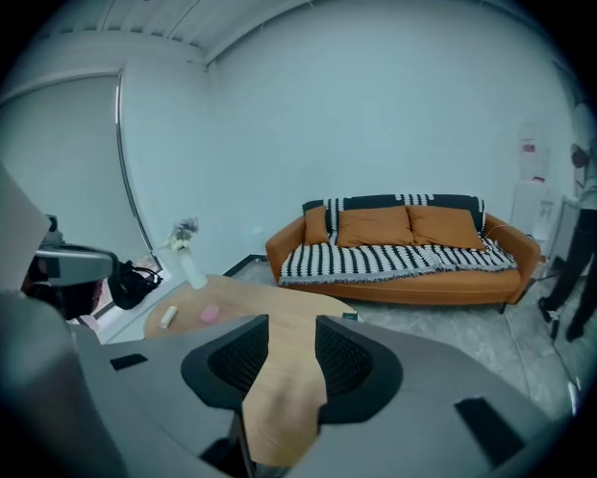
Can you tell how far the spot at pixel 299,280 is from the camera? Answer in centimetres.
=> That's 85.5 centimetres.
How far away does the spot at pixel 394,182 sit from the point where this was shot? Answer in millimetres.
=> 999 millimetres or so.
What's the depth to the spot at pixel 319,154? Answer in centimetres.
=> It's about 114.5 centimetres away.
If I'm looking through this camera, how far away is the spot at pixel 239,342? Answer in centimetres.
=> 6.8 centimetres.
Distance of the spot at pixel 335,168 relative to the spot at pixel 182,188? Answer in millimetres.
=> That's roughly 1358 millimetres.
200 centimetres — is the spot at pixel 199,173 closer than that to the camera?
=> Yep
